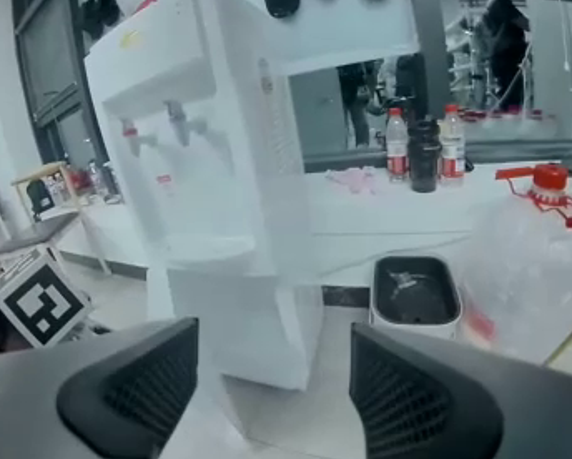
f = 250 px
Checking: how far is the whole dispenser at (210, 98) from my camera right now (cm)?
32.7

Checking: how far is pixel (69, 157) from my camera right now (cm)?
164.7

Checking: how far is pixel (95, 207) from my camera right now (cm)?
121.9

Checking: how far is pixel (143, 281) from my camera right now (cm)?
118.1

Checking: how far is pixel (113, 167) from my camera right now (cm)?
41.2

Checking: how far is pixel (453, 112) from my camera right now (cm)?
55.5

Please report the distance between the lens and pixel (468, 103). I need it in cm.
78.2

Work out how far pixel (396, 112) is from the camera's viewpoint. I need it in cm.
65.6

